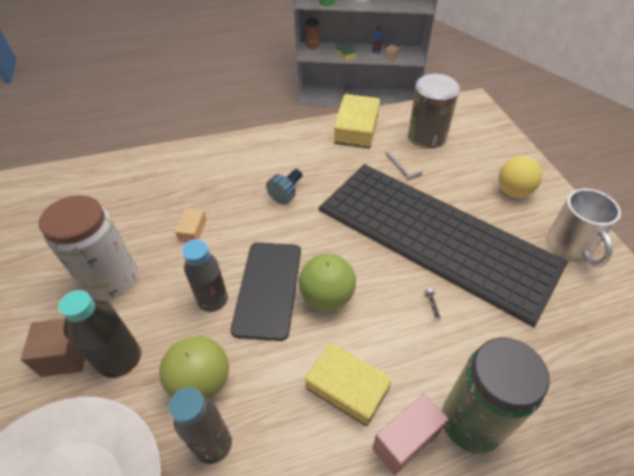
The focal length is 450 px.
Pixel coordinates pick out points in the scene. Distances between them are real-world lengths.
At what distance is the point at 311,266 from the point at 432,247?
19.5cm

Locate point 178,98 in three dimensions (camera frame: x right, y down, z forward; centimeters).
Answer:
(-74.7, -75.4, 252.6)

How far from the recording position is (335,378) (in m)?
0.51

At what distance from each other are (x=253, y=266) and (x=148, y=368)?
0.19 metres

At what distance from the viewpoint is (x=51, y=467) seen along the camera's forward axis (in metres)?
0.48

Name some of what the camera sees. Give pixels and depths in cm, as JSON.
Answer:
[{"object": "sponge", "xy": [348, 384], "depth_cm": 51.0}, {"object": "bolt", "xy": [283, 187], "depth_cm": 70.7}, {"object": "block", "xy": [408, 433], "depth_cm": 45.2}, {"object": "bottle", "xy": [200, 425], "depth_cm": 41.4}]

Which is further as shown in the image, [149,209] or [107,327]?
[149,209]

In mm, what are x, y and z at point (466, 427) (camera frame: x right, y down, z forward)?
(152, 192, 446)

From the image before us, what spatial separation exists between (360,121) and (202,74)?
2.13m

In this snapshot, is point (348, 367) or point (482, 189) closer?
point (348, 367)

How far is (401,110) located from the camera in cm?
90.8

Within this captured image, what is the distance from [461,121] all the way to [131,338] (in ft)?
2.29

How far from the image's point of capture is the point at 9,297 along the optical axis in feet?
2.08

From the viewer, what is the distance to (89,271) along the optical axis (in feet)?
1.88

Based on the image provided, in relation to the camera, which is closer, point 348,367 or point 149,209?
point 348,367

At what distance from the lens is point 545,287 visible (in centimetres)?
60.7

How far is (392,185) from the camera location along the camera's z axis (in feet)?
2.44

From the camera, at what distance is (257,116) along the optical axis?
7.916 feet
